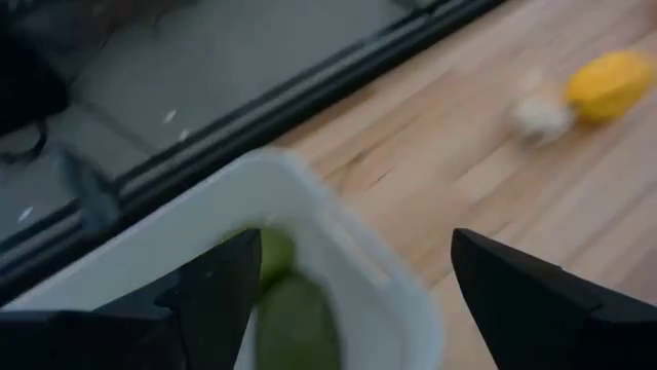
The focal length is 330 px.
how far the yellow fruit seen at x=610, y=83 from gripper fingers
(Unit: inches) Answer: 9.9 in
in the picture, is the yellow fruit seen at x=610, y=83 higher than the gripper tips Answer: yes
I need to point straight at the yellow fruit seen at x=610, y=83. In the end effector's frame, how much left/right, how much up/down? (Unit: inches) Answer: 7.6 in to the right, 1.8 in up
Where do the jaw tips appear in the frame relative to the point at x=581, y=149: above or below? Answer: below
